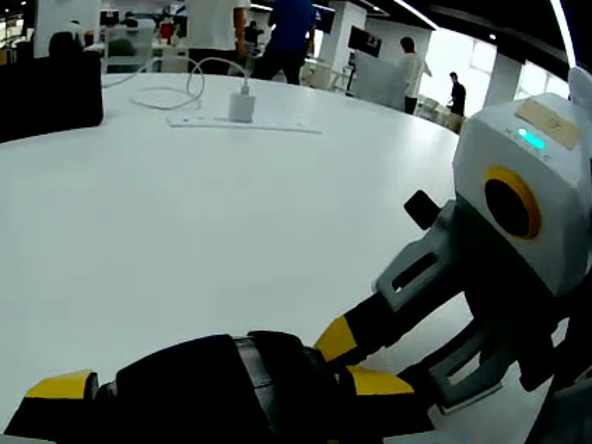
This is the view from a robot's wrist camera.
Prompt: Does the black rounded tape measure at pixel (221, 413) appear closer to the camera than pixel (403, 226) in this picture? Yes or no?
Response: yes

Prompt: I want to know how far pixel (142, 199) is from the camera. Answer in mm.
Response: Somewhere near 250mm.

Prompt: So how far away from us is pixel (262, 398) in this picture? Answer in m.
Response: 0.065m or so.

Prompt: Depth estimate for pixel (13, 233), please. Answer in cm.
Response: It's roughly 16.3cm from the lens.

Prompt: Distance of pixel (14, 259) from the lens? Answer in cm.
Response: Maybe 14.5cm.

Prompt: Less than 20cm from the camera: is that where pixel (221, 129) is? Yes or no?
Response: no

